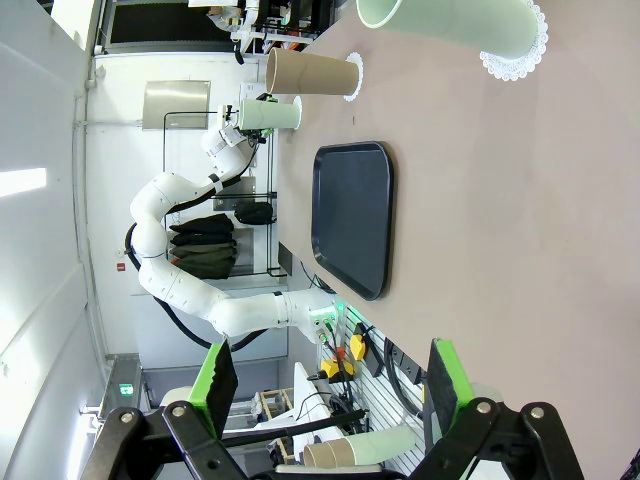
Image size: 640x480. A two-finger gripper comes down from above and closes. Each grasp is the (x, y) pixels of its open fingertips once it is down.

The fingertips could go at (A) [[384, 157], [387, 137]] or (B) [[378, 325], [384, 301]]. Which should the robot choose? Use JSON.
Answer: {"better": "A", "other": "misses"}

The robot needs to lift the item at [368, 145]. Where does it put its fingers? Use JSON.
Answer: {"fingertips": [[360, 301], [364, 278]]}

